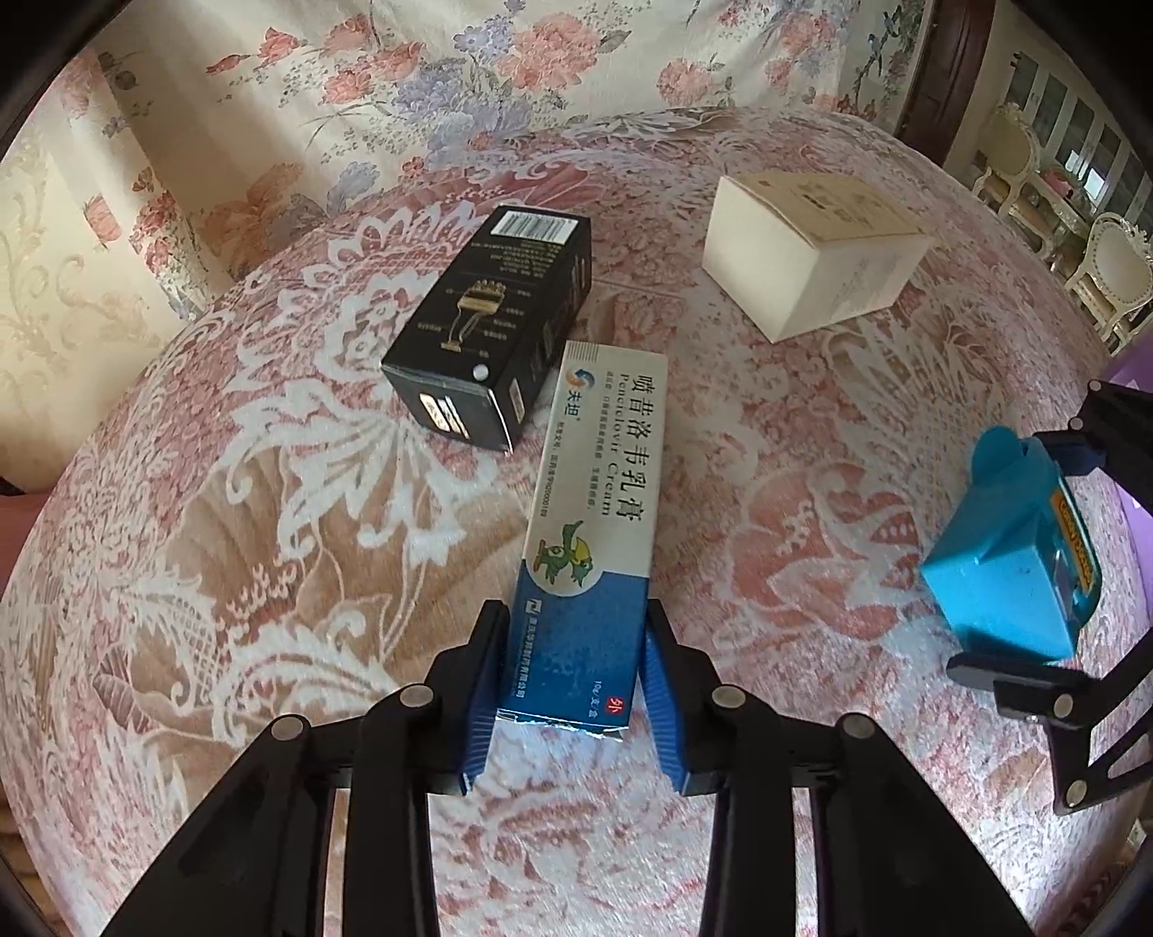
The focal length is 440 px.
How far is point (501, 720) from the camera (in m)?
0.114
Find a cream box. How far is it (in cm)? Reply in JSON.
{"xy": [590, 520], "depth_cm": 11.6}
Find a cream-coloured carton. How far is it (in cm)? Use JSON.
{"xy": [813, 253], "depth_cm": 11.1}
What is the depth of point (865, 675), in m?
0.109
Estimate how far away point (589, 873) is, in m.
0.095
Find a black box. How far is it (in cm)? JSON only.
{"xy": [491, 325], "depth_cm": 11.8}
